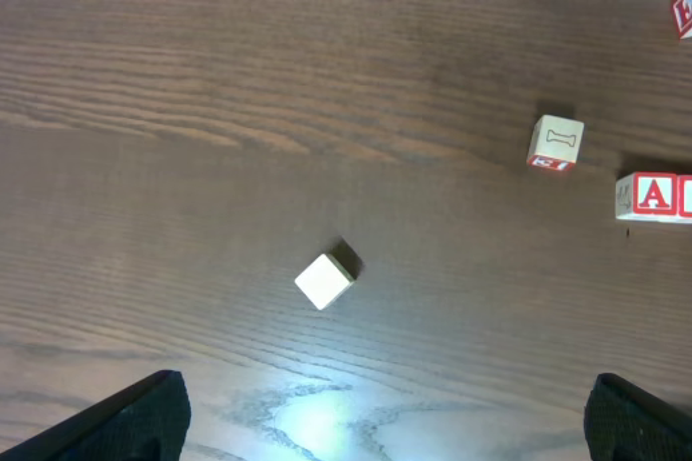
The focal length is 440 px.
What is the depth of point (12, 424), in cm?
36.9
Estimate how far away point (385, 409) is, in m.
0.339
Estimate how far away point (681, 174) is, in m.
0.327
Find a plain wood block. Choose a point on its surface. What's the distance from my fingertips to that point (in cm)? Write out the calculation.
Where the fingertips would meet: at (378, 394), depth ≈ 9.5 cm
Plain wood block: at (323, 279), depth ≈ 31.9 cm
Ahead = object depth - fingertip depth = 31.9 - 9.5 = 22.4 cm
Right of the fingertips ≈ -4.2 cm
Down from the fingertips ≈ -0.5 cm
Distance = √(ahead² + right² + down²) = √(22.4² + (-4.2)² + (-0.5)²) = 22.8 cm
